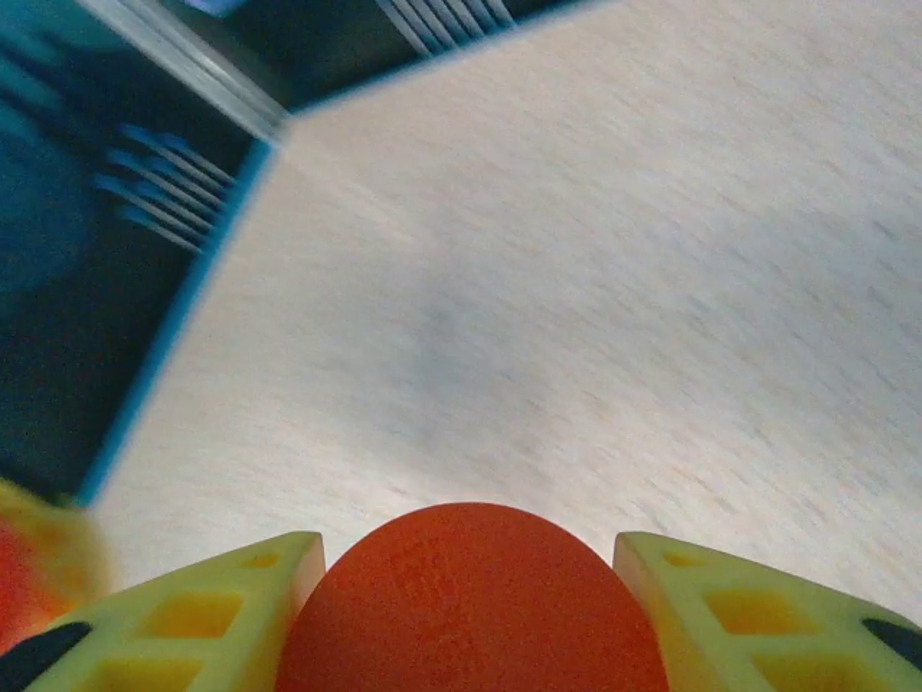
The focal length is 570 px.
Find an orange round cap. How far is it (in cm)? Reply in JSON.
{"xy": [458, 597], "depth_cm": 7.4}
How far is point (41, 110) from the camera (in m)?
0.62
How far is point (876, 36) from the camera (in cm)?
26.9
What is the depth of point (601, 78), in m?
0.38
